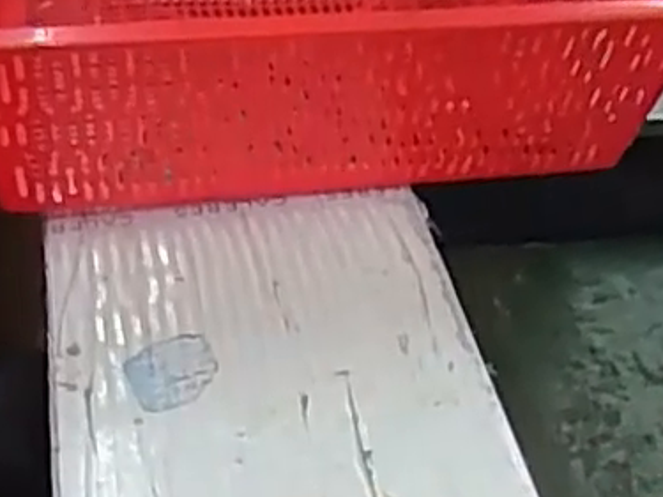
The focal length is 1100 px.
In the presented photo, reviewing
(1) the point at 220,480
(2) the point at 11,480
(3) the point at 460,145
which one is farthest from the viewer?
(2) the point at 11,480

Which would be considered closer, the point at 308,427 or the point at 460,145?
the point at 308,427

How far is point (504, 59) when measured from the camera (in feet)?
2.112

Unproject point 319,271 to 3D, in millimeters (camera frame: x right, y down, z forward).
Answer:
(-8, 14, 648)

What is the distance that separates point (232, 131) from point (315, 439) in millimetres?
223

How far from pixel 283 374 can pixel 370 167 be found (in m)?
0.178

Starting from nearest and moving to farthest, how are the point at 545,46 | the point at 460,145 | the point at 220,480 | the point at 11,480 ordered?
the point at 220,480
the point at 545,46
the point at 460,145
the point at 11,480

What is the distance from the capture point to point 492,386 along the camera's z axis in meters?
0.585

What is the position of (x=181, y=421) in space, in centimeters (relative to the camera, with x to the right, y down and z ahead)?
(-7.8, 9.0, 56.4)

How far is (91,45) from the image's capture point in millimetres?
549

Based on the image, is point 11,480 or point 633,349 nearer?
point 633,349

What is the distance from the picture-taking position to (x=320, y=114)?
26.73 inches

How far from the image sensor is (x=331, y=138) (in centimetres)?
69.3

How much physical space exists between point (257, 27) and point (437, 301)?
0.187 metres

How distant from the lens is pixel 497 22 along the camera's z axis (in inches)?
23.62

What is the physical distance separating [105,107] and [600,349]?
0.330m

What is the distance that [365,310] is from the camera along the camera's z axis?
2.040ft

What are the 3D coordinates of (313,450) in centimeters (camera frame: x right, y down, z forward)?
(-0.9, 10.3, 55.2)

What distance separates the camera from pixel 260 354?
23.79 inches

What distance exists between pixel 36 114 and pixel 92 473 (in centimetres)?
19.7

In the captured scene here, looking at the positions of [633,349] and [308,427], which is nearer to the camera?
[308,427]

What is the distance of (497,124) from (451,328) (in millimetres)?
147

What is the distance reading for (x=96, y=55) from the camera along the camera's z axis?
1.824 ft
